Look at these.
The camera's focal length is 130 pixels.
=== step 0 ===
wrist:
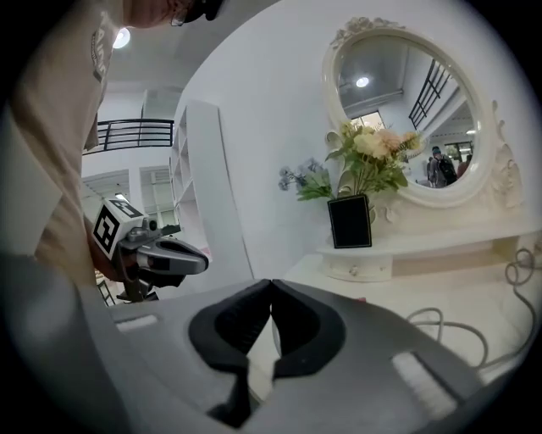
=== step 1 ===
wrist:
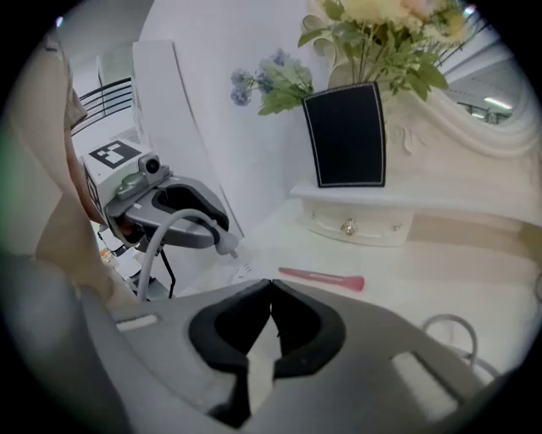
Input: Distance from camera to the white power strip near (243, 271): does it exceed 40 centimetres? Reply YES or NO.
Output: NO
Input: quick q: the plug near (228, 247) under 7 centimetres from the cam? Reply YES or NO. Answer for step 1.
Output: NO
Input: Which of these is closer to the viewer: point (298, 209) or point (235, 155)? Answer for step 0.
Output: point (298, 209)
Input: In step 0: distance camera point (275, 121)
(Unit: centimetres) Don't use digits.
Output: fifty-three centimetres
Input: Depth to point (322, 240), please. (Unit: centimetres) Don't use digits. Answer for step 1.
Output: twenty-two centimetres
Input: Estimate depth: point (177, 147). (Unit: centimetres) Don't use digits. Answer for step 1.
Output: fifty-three centimetres
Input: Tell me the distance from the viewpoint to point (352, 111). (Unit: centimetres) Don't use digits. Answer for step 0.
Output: thirty centimetres
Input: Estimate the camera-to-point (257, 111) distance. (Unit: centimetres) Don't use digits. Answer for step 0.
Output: fifty-nine centimetres
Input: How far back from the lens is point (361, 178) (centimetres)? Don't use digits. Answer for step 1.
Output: fourteen centimetres
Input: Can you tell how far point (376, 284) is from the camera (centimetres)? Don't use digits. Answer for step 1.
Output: twelve centimetres
